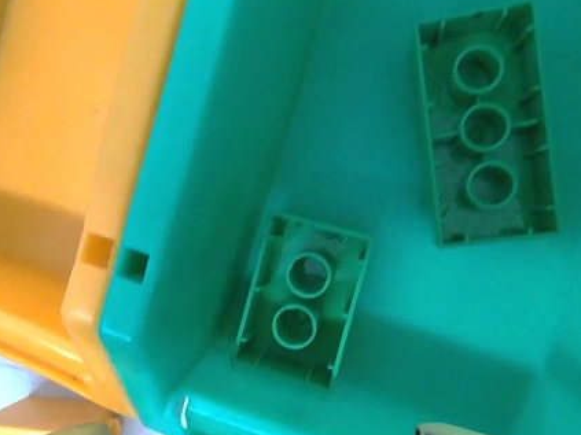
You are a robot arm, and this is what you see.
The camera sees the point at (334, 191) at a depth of 0.180 meters.
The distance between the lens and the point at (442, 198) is 0.167 meters.
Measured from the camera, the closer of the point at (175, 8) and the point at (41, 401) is the point at (175, 8).
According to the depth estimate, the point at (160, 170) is 0.111 meters from the camera.
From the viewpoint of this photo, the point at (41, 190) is 0.200 meters away.
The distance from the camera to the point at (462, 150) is 0.162 meters.
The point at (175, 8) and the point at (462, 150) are 0.091 meters apart.
